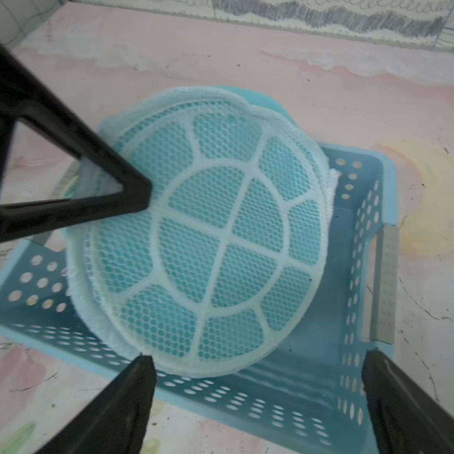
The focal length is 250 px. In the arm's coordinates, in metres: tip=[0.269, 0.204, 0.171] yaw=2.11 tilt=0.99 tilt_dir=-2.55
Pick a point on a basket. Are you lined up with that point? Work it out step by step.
Basket: at (294, 399)
Spot straight below the gripper: (270, 374)
Offset right in the image ~ 0.020 m
Offset up in the image ~ -0.018 m
Image right, in the arm's axes = (cos(yaw), sin(yaw)) = (cos(2.11), sin(2.11)) = (-0.513, 0.858)
Image up, in the arm's axes = (-sin(yaw), cos(yaw)) = (-0.858, -0.513)
Move = offset right * image right + offset up * image up = 0.020 * (-0.513, 0.858) + (-0.018) * (-0.858, -0.513) = (0.005, 0.026) m
Goal = tip + move = (0.269, 0.204) + (0.005, 0.026) = (0.274, 0.230) m
Distance to move = sqrt(0.005**2 + 0.026**2) = 0.026 m
Lined up (within 0.02 m)? 0.026 >= 0.02, so no
